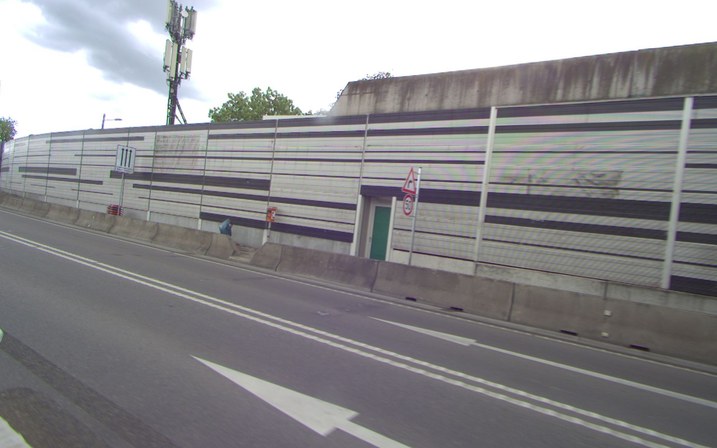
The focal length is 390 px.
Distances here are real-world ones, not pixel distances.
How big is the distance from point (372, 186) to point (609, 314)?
7.09 metres

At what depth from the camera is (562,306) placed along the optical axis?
314 inches

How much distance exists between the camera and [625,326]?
7355 millimetres

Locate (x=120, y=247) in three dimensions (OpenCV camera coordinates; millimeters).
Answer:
(-8242, 784, 13485)

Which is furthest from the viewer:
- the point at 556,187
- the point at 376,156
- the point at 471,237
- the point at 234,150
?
the point at 234,150

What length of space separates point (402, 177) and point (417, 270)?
122 inches

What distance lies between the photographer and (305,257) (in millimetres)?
11749

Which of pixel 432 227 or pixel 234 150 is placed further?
pixel 234 150

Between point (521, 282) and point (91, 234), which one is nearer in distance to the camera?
point (521, 282)

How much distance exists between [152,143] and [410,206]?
14.5 meters

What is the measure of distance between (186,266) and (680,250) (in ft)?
39.1

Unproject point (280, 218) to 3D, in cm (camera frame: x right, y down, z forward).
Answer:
(-284, -20, 1420)

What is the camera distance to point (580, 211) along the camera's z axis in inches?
357

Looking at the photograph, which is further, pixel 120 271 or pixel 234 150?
pixel 234 150

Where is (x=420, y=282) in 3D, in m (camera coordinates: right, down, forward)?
(1.58, 1.42, 9.69)

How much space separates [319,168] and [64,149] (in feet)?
66.9

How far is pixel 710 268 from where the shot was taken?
7799 millimetres

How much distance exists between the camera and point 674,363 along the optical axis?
632cm

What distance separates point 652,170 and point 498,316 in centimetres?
458

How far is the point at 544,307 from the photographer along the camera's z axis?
26.8 feet

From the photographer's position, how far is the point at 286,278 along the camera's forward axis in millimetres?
11030

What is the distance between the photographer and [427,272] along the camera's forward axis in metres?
9.67

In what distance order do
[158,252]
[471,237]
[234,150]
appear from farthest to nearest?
[234,150], [158,252], [471,237]
